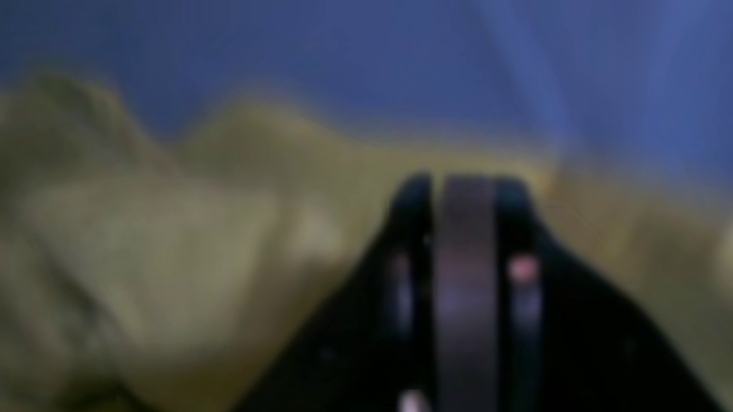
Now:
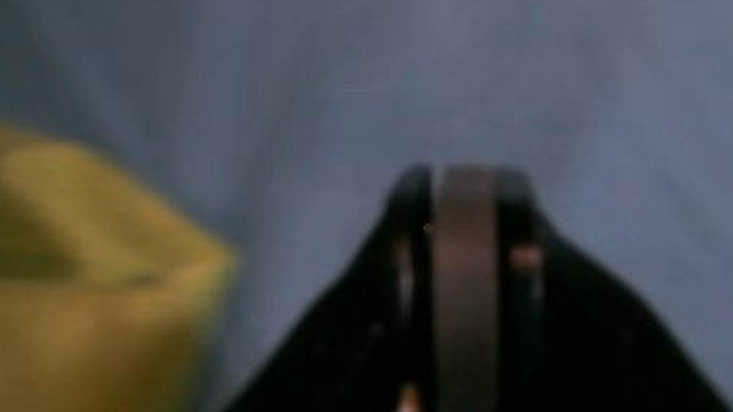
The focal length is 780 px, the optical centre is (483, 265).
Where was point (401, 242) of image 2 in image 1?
on the gripper
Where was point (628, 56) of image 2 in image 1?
out of view
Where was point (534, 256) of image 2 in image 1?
on the gripper
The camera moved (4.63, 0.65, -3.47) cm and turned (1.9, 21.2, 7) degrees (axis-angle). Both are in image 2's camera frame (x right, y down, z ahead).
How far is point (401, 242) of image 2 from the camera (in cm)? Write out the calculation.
In image 1: it moves with the camera, so can't triangulate
Depth by eye ≈ 9.3 cm
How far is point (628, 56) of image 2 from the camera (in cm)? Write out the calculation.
In image 1: out of view, so can't triangulate
Depth by eye ≈ 22.1 cm
